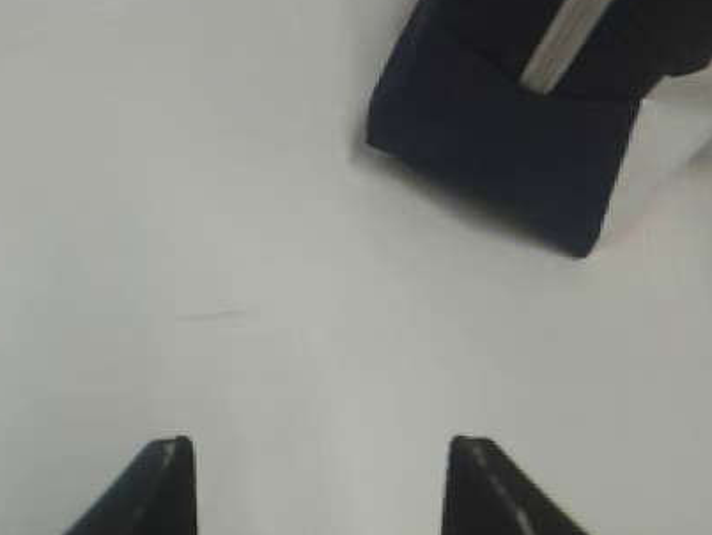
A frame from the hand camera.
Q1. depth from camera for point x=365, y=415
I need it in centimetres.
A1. 39

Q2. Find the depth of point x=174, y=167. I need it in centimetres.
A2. 48

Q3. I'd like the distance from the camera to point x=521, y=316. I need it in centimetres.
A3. 43

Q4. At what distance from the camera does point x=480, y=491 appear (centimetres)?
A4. 10

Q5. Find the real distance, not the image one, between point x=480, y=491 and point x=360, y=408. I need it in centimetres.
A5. 30

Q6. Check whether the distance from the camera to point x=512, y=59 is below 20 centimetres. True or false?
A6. false

